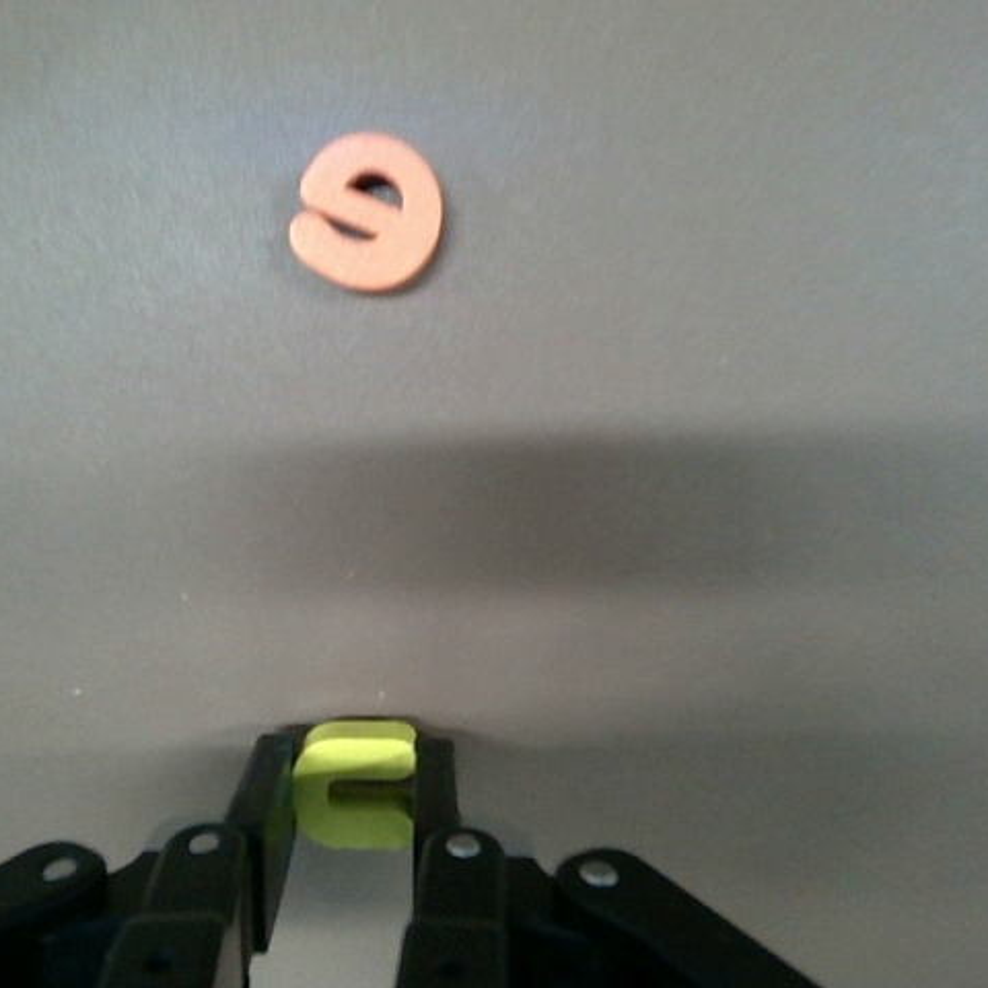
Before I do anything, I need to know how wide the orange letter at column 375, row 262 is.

approx. 2.6 cm

